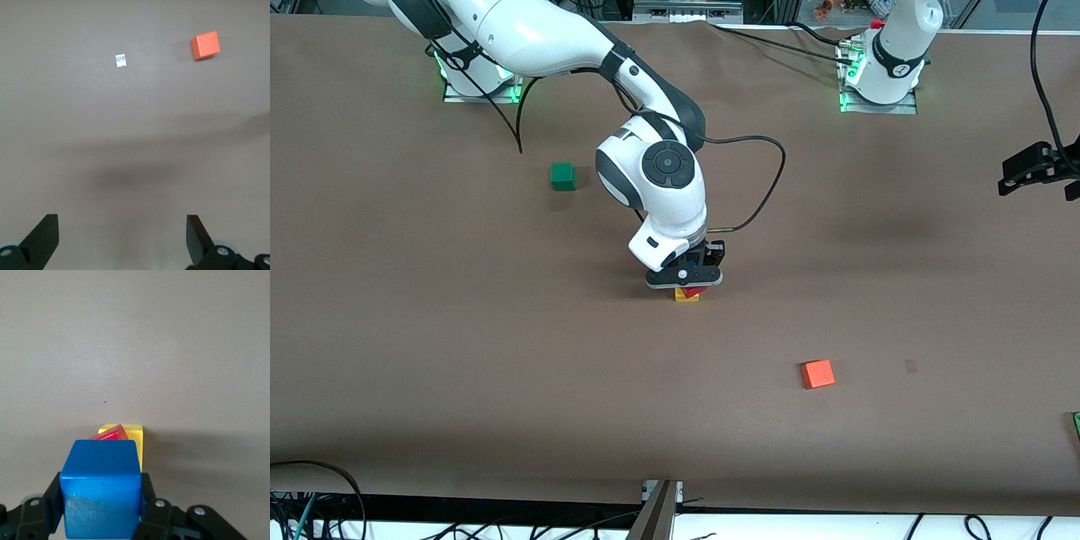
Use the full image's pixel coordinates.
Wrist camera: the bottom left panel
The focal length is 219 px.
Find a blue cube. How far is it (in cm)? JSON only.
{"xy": [101, 486], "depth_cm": 13.6}
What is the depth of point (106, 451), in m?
0.166
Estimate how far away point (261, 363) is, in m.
0.268
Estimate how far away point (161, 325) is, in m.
0.275
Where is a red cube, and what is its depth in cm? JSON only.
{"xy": [109, 434], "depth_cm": 21.3}
